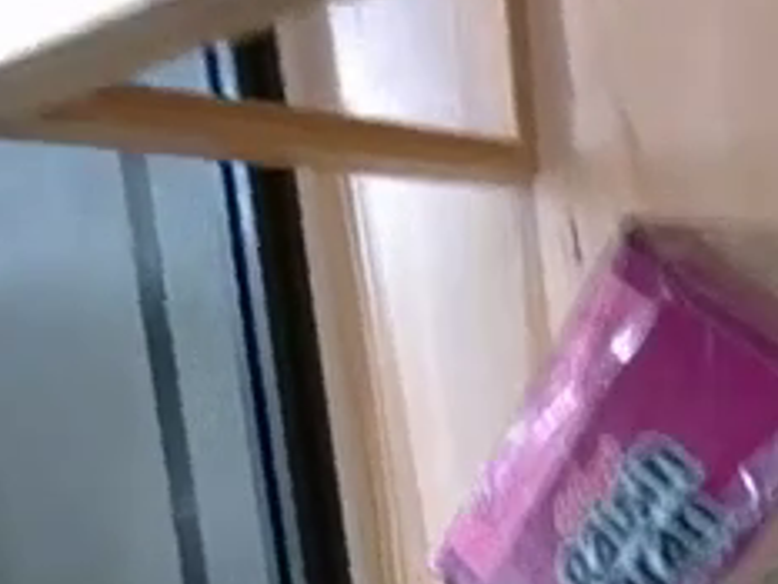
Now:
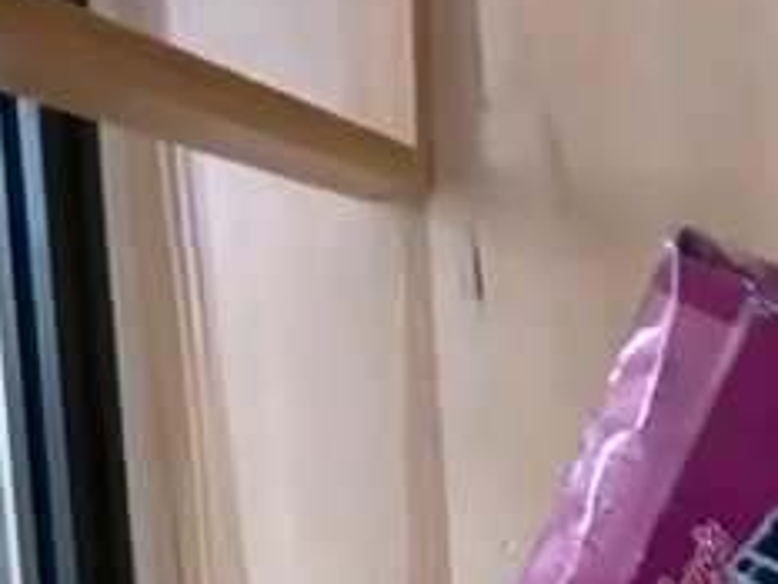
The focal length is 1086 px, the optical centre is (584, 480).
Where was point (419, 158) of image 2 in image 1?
[522, 149]
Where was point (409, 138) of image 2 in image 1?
[512, 134]
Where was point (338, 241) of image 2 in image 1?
[468, 216]
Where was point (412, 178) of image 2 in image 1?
[518, 166]
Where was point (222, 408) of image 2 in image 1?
[395, 362]
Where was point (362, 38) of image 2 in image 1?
[475, 49]
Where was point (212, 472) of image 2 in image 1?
[391, 413]
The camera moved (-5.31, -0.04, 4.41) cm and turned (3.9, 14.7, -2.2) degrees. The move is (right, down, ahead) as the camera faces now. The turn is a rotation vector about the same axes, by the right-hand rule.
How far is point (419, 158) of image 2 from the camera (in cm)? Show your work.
Same point in image 1: (522, 149)
Lens distortion: small
With the camera's turn undone = (522, 149) rotated by (-3.9, -14.7, 2.2) degrees = (248, 207)
Parallax in x = 248 - 419 = -171 px
Pixels from centre = 248 - 584 = -336 px
Depth = (focal length * move right - pixels from centre * move ahead) / parallax = (1086 * (-5.31) - (-336) * 4.41) / (-171) = (-5766.66 - (-1481.76)) / (-171) = -4284.9 / (-171) = 25.1 cm
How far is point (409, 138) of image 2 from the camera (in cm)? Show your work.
Same point in image 1: (512, 134)
Lens distortion: small
With the camera's turn undone = (512, 134) rotated by (-3.9, -14.7, 2.2) degrees = (238, 191)
Parallax in x = 238 - 409 = -171 px
Pixels from centre = 238 - 584 = -346 px
Depth = (focal length * move right - pixels from centre * move ahead) / parallax = (1086 * (-5.31) - (-346) * 4.41) / (-171) = (-5766.66 - (-1525.86)) / (-171) = -4240.8 / (-171) = 24.8 cm
